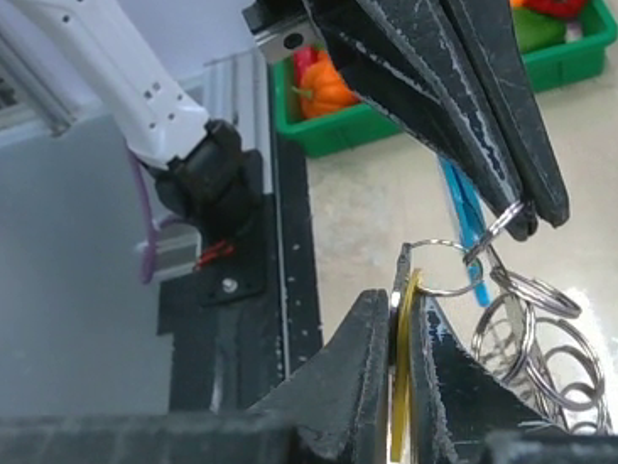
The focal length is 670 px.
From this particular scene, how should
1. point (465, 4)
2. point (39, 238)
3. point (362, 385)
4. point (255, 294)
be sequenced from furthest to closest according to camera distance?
point (39, 238) → point (255, 294) → point (465, 4) → point (362, 385)

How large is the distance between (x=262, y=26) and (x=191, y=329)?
0.516 metres

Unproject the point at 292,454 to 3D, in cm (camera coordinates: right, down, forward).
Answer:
(-0.1, 1.3, 3.9)

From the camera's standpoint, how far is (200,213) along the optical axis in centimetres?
67.0

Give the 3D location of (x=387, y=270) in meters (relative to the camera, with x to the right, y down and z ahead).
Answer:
(0.077, 0.038, 0.643)

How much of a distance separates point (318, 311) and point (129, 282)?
22.3cm

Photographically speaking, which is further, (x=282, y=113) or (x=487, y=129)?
(x=282, y=113)

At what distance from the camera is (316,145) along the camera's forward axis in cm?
74.2

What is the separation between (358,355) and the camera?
10.2cm

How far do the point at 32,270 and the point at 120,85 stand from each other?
34.4 cm

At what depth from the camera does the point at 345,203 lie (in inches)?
27.95

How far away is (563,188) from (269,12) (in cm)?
10.0

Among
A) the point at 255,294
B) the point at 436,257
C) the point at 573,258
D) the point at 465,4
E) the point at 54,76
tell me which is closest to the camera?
the point at 465,4

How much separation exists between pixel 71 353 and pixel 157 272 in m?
0.116

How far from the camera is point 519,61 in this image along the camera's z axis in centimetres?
13.8

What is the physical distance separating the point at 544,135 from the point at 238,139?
0.521 m

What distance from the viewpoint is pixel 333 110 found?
718 mm

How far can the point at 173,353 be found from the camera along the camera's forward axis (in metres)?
0.668

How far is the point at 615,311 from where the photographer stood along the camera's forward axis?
1.751ft

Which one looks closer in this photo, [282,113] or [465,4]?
[465,4]

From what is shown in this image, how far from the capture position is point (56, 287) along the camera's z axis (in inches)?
30.67

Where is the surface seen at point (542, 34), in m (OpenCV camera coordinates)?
(0.250, -0.213, 0.682)
